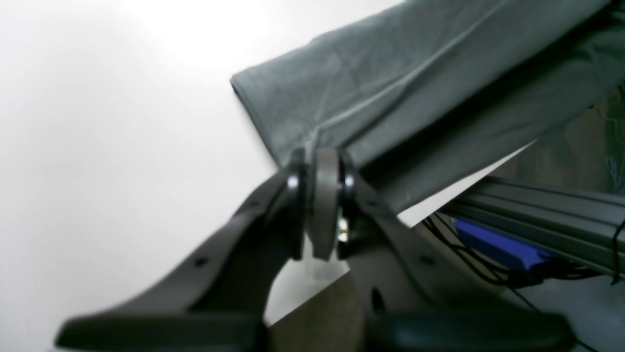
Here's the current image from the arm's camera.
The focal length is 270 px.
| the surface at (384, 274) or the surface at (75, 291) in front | surface at (384, 274) |
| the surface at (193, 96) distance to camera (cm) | 18.7 |
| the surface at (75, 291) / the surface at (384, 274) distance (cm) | 23.0 |
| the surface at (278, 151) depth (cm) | 18.5 |
